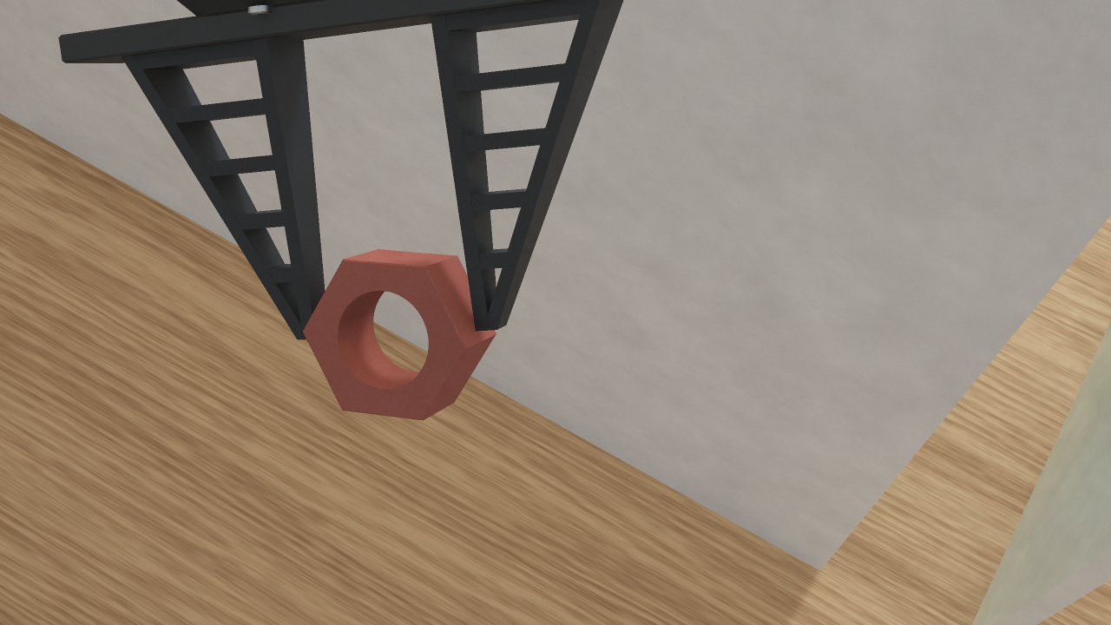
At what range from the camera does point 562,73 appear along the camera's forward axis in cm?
27.1

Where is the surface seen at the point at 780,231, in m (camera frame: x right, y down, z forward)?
(0.145, -0.052, 0.910)

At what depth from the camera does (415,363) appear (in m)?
1.485

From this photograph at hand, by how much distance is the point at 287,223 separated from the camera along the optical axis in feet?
0.976

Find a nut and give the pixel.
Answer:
[359,350]

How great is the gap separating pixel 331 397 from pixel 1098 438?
746 millimetres

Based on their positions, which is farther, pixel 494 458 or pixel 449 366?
pixel 494 458

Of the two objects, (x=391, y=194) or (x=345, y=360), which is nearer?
(x=345, y=360)

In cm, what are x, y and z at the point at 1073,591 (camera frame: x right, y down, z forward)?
(41.3, 22.2, 113.0)

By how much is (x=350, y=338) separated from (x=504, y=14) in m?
0.076

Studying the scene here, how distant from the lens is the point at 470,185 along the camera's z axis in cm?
28.3

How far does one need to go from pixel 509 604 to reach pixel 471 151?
45.23 inches

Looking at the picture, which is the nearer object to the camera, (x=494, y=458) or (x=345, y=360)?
(x=345, y=360)

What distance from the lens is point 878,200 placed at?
82.4cm

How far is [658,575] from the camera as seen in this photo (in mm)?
1401

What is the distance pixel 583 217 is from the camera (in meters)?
1.042

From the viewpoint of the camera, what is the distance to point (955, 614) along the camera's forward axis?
4.571ft

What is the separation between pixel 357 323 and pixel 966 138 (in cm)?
51.1
